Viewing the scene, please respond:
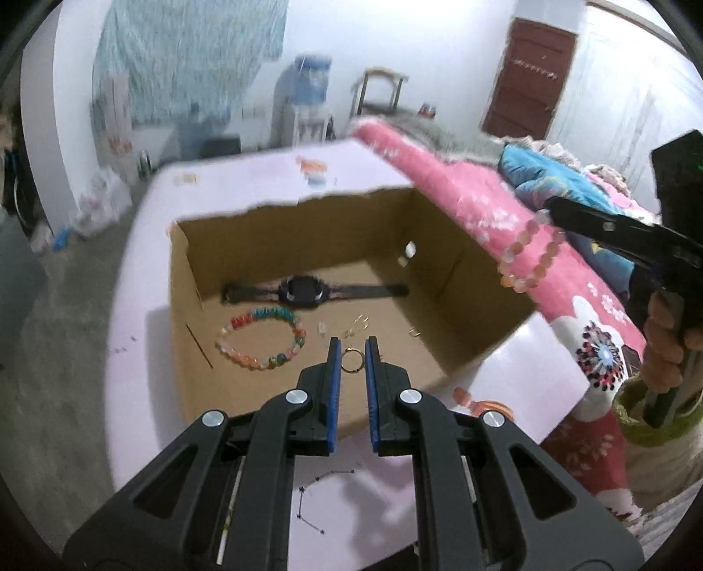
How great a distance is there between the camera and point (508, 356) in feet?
0.990

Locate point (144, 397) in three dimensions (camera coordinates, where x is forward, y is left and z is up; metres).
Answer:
(0.194, 0.214, -0.122)

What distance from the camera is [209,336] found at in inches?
10.29

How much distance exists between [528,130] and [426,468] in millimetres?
3118

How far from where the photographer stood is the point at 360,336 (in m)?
0.297

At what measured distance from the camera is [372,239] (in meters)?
0.367

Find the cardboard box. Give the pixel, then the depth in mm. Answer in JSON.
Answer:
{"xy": [461, 272], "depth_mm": 299}

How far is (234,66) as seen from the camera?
1.245 m

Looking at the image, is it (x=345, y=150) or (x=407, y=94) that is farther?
(x=407, y=94)

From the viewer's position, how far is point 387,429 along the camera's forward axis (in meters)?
0.070

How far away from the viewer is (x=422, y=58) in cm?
170.3

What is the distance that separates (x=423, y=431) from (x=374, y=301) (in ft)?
0.893

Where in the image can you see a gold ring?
[352, 362]

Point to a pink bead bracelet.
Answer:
(527, 257)

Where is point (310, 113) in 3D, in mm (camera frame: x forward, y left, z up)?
(1574, 292, 1128)

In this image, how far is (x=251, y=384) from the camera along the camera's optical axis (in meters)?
0.235

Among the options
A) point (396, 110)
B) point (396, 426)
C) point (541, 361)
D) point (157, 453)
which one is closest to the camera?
point (396, 426)

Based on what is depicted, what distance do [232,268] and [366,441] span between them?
23.4 centimetres

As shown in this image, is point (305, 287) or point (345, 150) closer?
point (305, 287)

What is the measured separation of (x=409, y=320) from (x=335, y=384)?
24.9 centimetres
